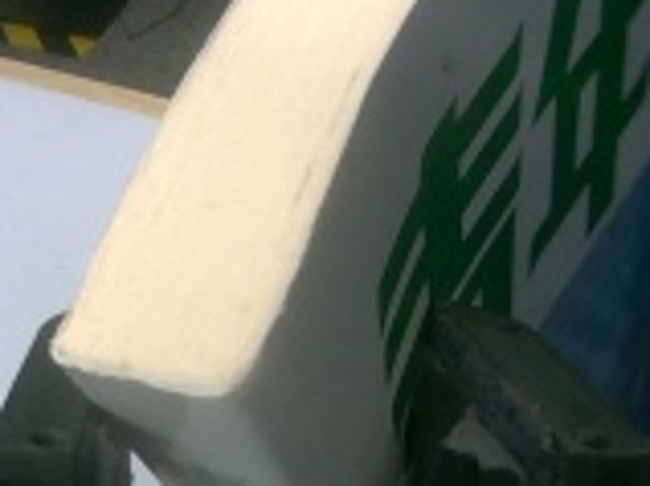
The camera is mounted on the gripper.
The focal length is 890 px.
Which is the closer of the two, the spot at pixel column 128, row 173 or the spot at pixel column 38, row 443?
The spot at pixel column 38, row 443.
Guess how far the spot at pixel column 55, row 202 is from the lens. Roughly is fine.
Approx. 18 inches.
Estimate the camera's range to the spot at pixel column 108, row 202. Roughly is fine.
Approx. 17 inches.
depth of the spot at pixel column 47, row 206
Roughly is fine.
Approx. 18 inches.
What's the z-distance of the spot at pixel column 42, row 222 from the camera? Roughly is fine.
Approx. 17 inches.
